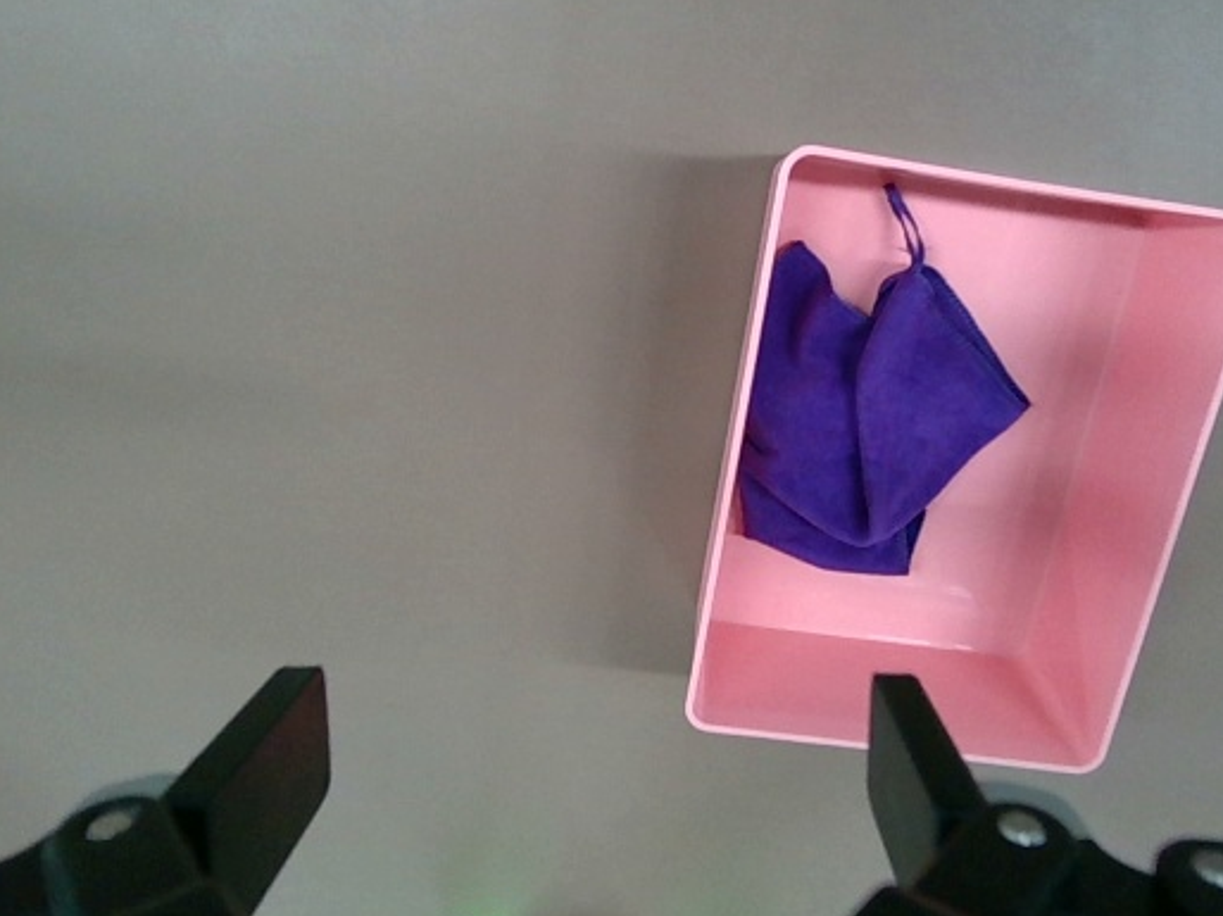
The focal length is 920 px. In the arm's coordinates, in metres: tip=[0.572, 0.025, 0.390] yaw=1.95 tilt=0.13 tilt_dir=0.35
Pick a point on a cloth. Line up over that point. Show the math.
Cloth: at (872, 415)
Going straight down, the gripper lands at: (647, 297)
Offset right in the picture: about 0.130 m
Offset up in the picture: about -0.066 m
Picture right, in the arm's axes = (cos(yaw), sin(yaw)) = (cos(1.95), sin(1.95)) = (-0.370, 0.929)
Picture up, in the arm's axes = (-sin(yaw), cos(yaw)) = (-0.929, -0.370)
Move = offset right * picture right + offset up * picture up = 0.130 * (-0.370, 0.929) + (-0.066) * (-0.929, -0.370) = (0.013, 0.145) m
Target = tip + move = (0.572, 0.025) + (0.013, 0.145) = (0.585, 0.170) m
Length of the move = sqrt(0.013^2 + 0.145^2) = 0.146 m
Lined up to begin with (within 0.02 m)? 0.146 >= 0.02, so no
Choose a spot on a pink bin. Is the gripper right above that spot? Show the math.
Pink bin: at (1140, 498)
Going straight down, the gripper lands at: (647, 297)
Offset right in the picture: about 0.277 m
Offset up in the picture: about -0.106 m
Picture right, in the arm's axes = (cos(yaw), sin(yaw)) = (cos(1.95), sin(1.95)) = (-0.370, 0.929)
Picture up, in the arm's axes = (-sin(yaw), cos(yaw)) = (-0.929, -0.370)
Move = offset right * picture right + offset up * picture up = 0.277 * (-0.370, 0.929) + (-0.106) * (-0.929, -0.370) = (-0.004, 0.297) m
Target = tip + move = (0.572, 0.025) + (-0.004, 0.297) = (0.568, 0.322) m
Length of the move = sqrt((-0.004)^2 + 0.297^2) = 0.297 m
Lined up (within 0.02 m)? 0.297 >= 0.02, so no
